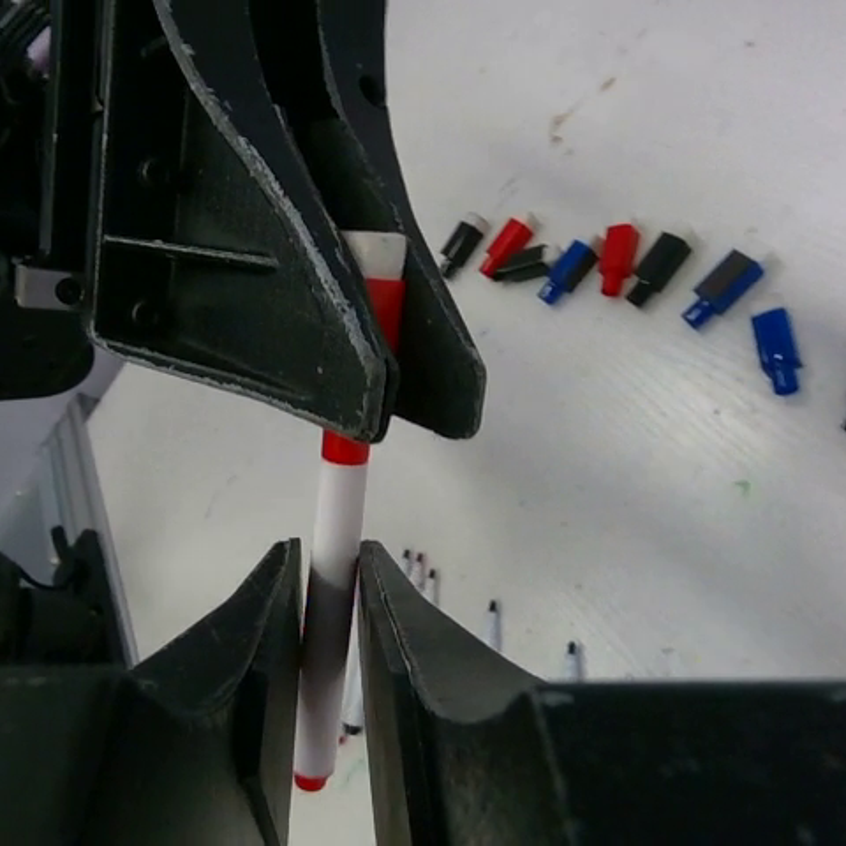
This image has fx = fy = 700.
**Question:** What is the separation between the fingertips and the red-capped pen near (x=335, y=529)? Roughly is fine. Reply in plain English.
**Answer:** Close to 24 mm.

